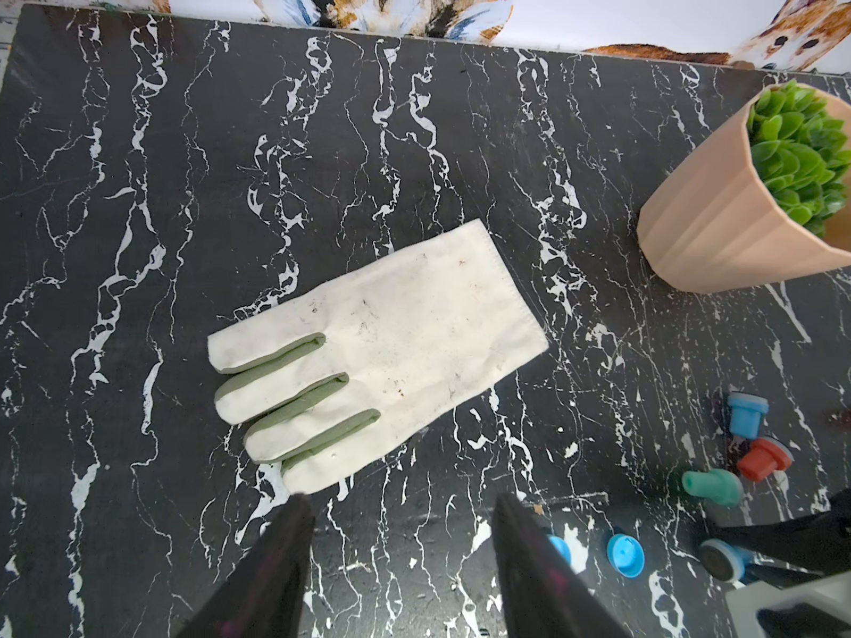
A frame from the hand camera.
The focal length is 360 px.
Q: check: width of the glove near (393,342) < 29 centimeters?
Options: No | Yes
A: Yes
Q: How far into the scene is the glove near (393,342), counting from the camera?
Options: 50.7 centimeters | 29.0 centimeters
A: 29.0 centimeters
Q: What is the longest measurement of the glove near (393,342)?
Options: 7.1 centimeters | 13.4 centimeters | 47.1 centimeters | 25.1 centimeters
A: 25.1 centimeters
